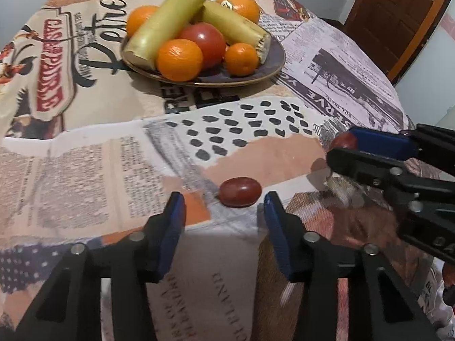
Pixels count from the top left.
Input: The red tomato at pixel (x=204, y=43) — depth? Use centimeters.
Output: Roughly 17.1 centimeters.
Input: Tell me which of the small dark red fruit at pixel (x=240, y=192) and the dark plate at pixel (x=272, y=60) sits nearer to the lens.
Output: The small dark red fruit, by the look of it.
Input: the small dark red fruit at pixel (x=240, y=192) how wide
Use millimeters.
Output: I'd say 29 millimeters.
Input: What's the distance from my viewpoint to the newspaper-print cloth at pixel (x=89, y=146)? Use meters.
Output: Maybe 0.145 meters.
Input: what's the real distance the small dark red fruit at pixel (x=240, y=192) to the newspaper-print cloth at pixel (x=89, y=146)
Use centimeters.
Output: They're about 12.6 centimeters apart.
